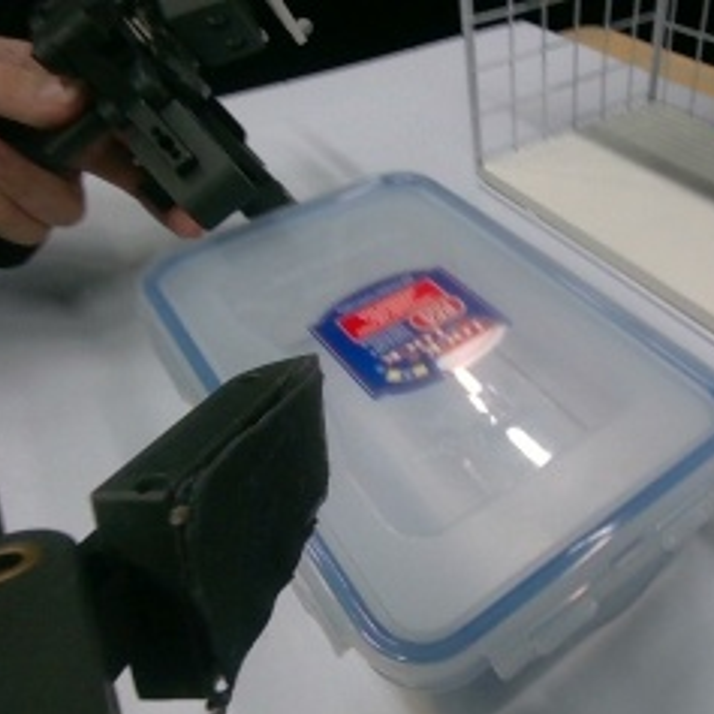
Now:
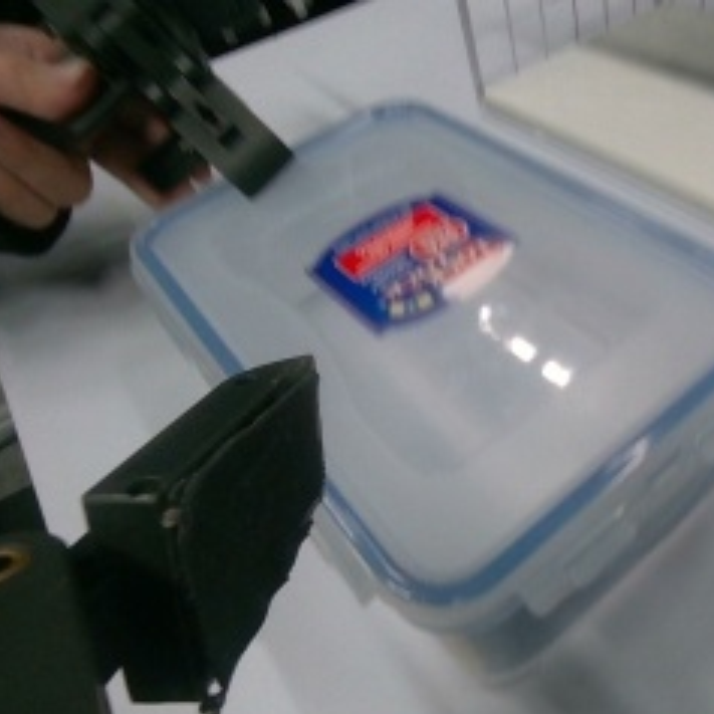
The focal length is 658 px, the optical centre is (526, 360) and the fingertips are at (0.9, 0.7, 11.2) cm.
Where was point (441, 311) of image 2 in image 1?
[434, 382]
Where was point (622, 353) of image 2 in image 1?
[598, 440]
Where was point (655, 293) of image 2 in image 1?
[632, 385]
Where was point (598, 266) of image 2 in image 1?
[581, 355]
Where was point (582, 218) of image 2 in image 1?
[571, 308]
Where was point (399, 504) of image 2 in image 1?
[381, 562]
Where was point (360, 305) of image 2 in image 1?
[358, 367]
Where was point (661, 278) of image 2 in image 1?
[638, 372]
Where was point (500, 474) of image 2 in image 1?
[478, 543]
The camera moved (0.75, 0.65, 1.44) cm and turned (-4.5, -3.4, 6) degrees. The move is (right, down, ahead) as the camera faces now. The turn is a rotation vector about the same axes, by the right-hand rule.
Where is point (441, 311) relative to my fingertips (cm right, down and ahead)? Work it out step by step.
In image 1: (434, 382)
Lens distortion: small
With the camera's turn undone = (434, 382) rotated by (4.5, 3.4, -6) degrees = (474, 338)
Shift in x = 474 - 441 = 33 px
Pixels from centre = 474 - 526 = -52 px
Depth = (focal length * move right - pixels from centre * move ahead) / shift = (658 * 0.75 - (-52) * 1.44) / 33 = (493.5 - (-74.88)) / 33 = 568.38 / 33 = 17.2 cm
Right of the camera = (x - centre x) * depth / focal length = (441 - 526) * 17.2 / 658 = -2.2 cm
Down from the camera = (y - centre y) * depth / focal length = (311 - 360) * 17.2 / 658 = -1.3 cm
From the fingertips = (right, down, depth) - fingertips = (-2.2, -1.3, 17.2) - (0.9, 0.7, 11.2) = (-3.1, -2.0, 6.0) cm
Between the fingers? no
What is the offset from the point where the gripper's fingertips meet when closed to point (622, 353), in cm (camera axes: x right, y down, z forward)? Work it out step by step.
In image 1: (598, 440)
Lens distortion: small
With the camera's turn undone = (598, 440) rotated by (4.5, 3.4, -6) degrees = (643, 378)
Shift in y = 378 - 353 = 25 px
Pixels from centre = 378 - 360 = 18 px
Depth = (focal length * move down - pixels from centre * move ahead) / shift = (658 * 0.65 - 18 * 1.44) / 25 = (427.7 - 25.92) / 25 = 401.78 / 25 = 16.1 cm
Right of the camera = (x - centre x) * depth / focal length = (622 - 526) * 16.1 / 658 = 2.3 cm
Down from the camera = (y - centre y) * depth / focal length = (353 - 360) * 16.1 / 658 = -0.2 cm
From the fingertips = (right, down, depth) - fingertips = (2.3, -0.2, 16.1) - (0.9, 0.7, 11.2) = (1.4, -0.9, 4.9) cm
Between the fingers? no
